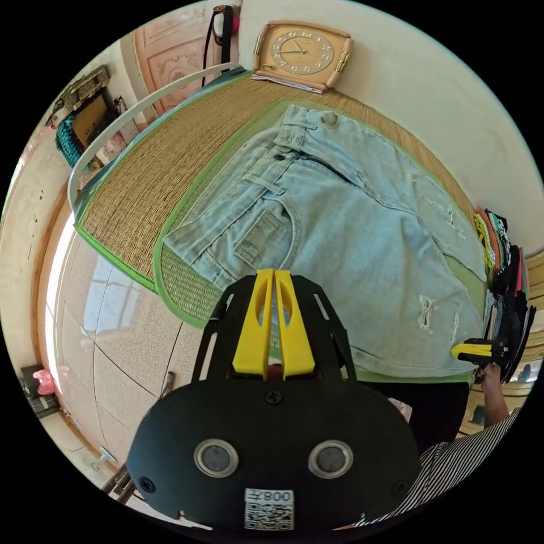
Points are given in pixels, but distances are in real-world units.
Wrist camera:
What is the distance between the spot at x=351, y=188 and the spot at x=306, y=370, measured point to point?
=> 11 inches
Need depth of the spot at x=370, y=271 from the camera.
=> 8 inches
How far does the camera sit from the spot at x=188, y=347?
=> 25 inches
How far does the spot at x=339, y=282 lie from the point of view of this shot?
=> 8 inches
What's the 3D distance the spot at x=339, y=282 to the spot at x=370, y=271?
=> 2 inches
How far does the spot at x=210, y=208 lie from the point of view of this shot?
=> 8 inches
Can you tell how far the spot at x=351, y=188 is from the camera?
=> 9 inches
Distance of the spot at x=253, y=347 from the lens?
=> 3 inches
